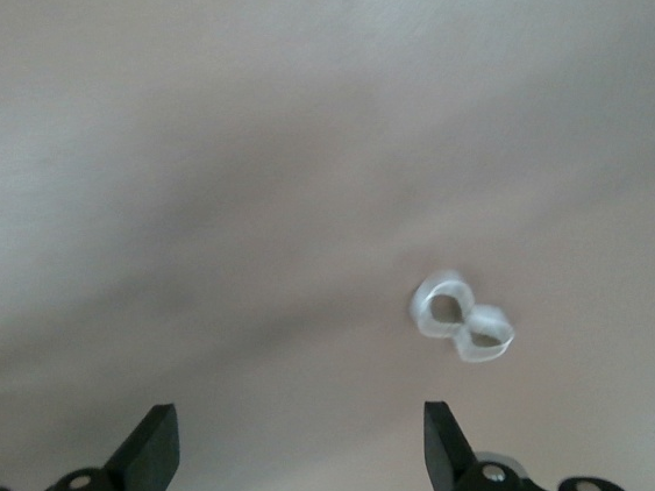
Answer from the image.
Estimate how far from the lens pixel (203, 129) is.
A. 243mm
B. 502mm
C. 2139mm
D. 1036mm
A
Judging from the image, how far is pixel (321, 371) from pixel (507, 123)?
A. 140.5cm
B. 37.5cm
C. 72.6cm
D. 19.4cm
D
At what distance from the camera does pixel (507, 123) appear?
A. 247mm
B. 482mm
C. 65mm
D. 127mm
A
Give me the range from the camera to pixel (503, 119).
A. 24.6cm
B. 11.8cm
A
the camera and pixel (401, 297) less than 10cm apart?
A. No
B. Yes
A
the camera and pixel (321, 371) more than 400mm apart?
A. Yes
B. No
B
